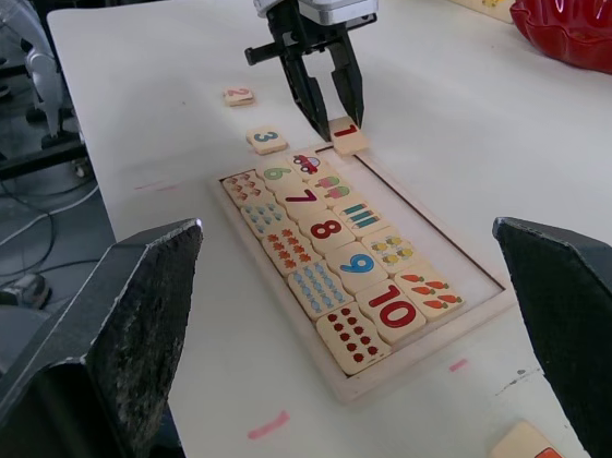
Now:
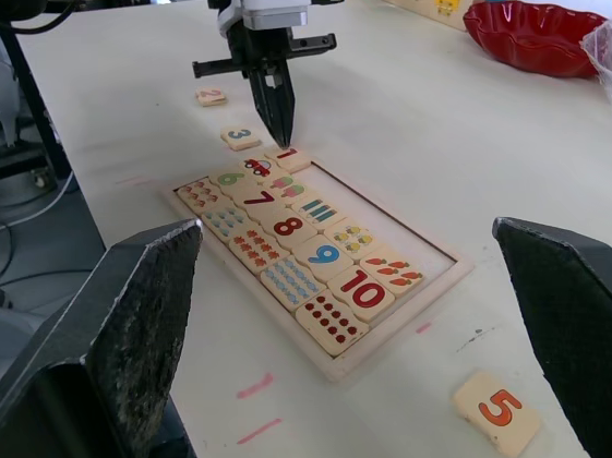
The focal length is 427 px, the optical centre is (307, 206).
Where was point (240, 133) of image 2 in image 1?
[266, 136]
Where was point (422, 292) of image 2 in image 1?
[459, 319]
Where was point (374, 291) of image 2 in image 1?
[405, 311]
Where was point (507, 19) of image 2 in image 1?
[559, 9]
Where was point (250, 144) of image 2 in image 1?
[277, 148]
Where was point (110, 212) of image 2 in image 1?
[132, 217]
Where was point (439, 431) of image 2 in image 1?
out of view
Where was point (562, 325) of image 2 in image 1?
on the gripper
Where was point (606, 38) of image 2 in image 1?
out of view
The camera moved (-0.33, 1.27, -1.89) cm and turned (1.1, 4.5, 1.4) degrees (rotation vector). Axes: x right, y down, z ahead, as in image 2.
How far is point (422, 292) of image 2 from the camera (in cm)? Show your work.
Match in image 1: (459, 319)
Lens distortion: small
With the camera's turn undone = (459, 319) rotated by (-1.1, -4.5, -1.4) degrees = (426, 322)
Shift in y = 322 - 292 = 30 px
Pixels from centre = 322 - 206 = 116 px
Depth = (focal length * move down - pixels from centre * move ahead) / shift = (427 * 1.27 - 116 * (-1.89)) / 30 = (542.29 - (-219.24)) / 30 = 761.53 / 30 = 25.4 cm
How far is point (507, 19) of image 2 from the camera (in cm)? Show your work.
Match in image 1: (559, 9)
Lens distortion: small
With the camera's turn undone = (559, 9) rotated by (-1.1, -4.5, -1.4) degrees = (509, 21)
Shift in x = 509 - 507 = 2 px, too small to triangulate
Depth by eye ≈ 64.9 cm
